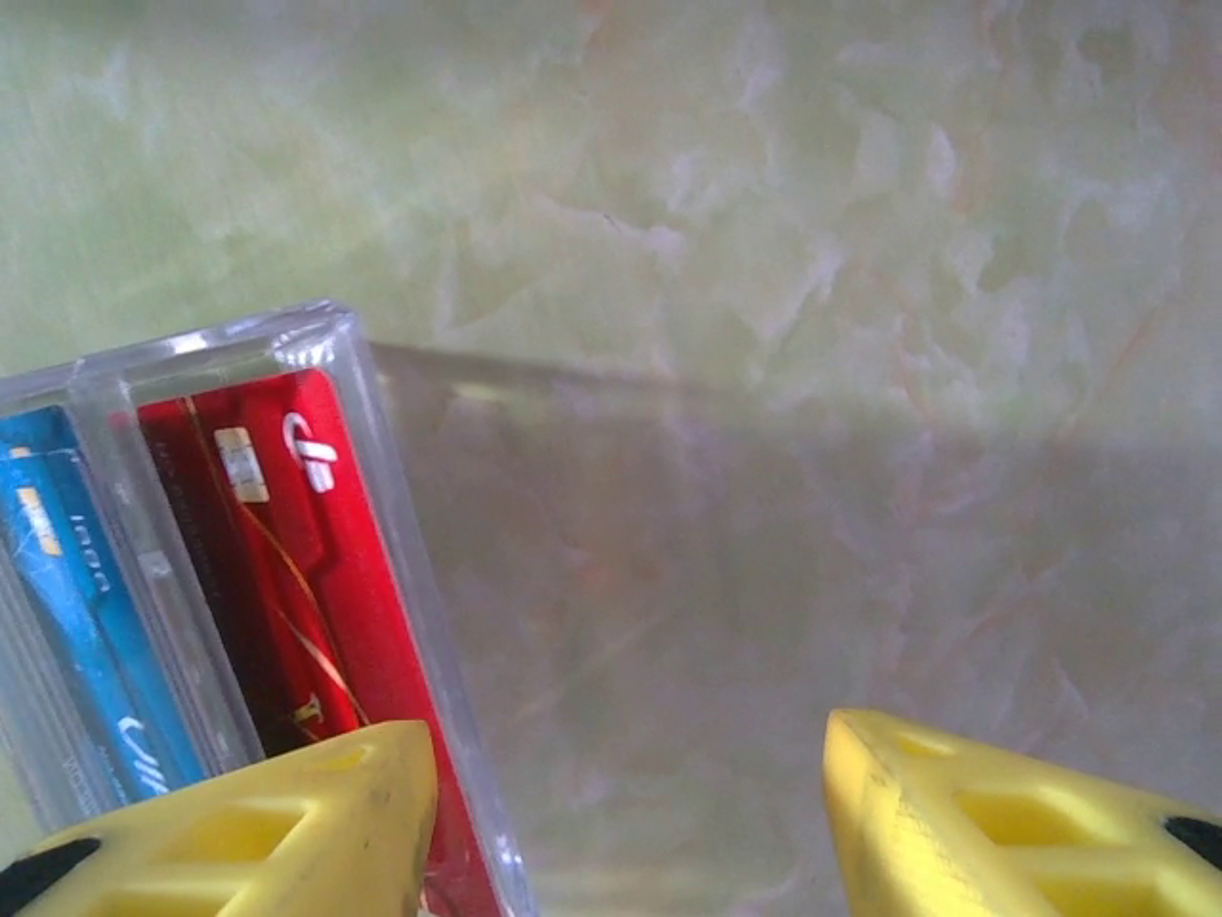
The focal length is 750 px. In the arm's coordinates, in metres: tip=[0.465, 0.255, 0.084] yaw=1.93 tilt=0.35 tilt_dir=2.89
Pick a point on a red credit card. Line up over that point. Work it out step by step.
Red credit card: at (335, 554)
Where the gripper would land: (562, 587)
Gap right in the image ≈ -0.036 m
Gap up in the image ≈ 0.024 m
Image right, in the arm's axes = (cos(yaw), sin(yaw)) = (cos(1.93), sin(1.93)) = (-0.352, 0.936)
Image up, in the arm's axes = (-sin(yaw), cos(yaw)) = (-0.936, -0.352)
Move = gap right × image right + gap up × image up = -0.036 × (-0.352, 0.936) + 0.024 × (-0.936, -0.352) = (-0.010, -0.042) m
Goal = tip + move = (0.465, 0.255) + (-0.010, -0.042) = (0.455, 0.213) m
Length of the move = √((-0.010)² + (-0.042)²) = 0.043 m
Lined up before the move (within 0.02 m)? 0.043 ≥ 0.02, so no
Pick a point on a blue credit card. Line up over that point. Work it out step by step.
Blue credit card: at (86, 595)
Where the gripper would land: (562, 587)
Gap right in the image ≈ -0.074 m
Gap up in the image ≈ 0.017 m
Image right, in the arm's axes = (cos(yaw), sin(yaw)) = (cos(1.93), sin(1.93)) = (-0.352, 0.936)
Image up, in the arm's axes = (-sin(yaw), cos(yaw)) = (-0.936, -0.352)
Move = gap right × image right + gap up × image up = -0.074 × (-0.352, 0.936) + 0.017 × (-0.936, -0.352) = (0.010, -0.075) m
Goal = tip + move = (0.465, 0.255) + (0.010, -0.075) = (0.475, 0.180) m
Length of the move = √(0.010² + (-0.075)²) = 0.076 m
Lined up before the move (within 0.02 m)? 0.076 ≥ 0.02, so no
